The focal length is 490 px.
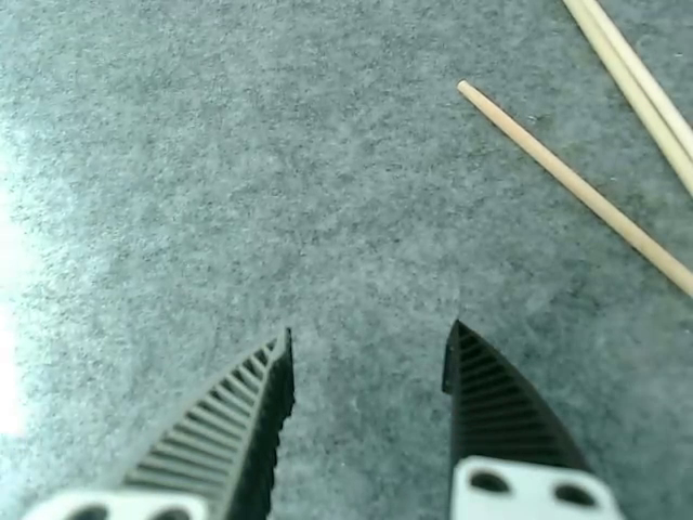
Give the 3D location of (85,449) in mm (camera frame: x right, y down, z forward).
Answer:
(-82, 59, 154)

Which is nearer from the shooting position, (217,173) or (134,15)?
(217,173)

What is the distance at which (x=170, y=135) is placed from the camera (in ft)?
0.66

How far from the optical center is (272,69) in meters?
0.21

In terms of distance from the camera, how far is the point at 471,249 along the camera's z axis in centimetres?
16.2

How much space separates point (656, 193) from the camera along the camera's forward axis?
0.16m

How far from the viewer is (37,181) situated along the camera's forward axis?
20.0 cm

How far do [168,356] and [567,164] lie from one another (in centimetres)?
15.1

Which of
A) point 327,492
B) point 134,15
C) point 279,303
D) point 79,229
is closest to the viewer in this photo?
point 327,492

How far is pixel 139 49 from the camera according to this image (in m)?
0.22

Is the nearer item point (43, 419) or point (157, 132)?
point (43, 419)

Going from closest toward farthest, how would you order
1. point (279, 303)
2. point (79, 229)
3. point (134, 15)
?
point (279, 303)
point (79, 229)
point (134, 15)

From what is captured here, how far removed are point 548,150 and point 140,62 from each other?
0.578 feet

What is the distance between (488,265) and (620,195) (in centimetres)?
5.0

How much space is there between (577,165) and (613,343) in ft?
0.20

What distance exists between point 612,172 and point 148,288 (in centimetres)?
16.5

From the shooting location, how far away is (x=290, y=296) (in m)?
0.17

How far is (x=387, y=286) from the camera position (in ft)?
0.53

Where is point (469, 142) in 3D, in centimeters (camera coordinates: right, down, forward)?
(4.6, -4.4, 17.9)

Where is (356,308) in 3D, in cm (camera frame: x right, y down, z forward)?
(0.4, 1.5, 16.0)

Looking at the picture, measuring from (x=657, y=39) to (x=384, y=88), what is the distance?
0.10 m

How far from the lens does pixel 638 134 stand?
0.557 ft
